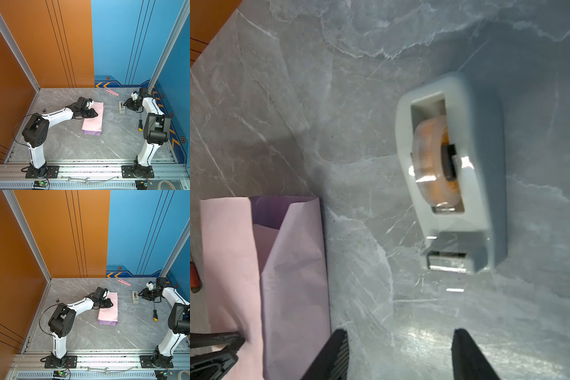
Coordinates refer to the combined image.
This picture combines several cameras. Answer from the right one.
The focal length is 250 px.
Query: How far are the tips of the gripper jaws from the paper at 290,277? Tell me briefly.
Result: From the fingertips, the distance to the paper at 290,277 comes to 188 millimetres.
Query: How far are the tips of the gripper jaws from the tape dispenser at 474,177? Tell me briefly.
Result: From the fingertips, the distance to the tape dispenser at 474,177 comes to 89 millimetres.
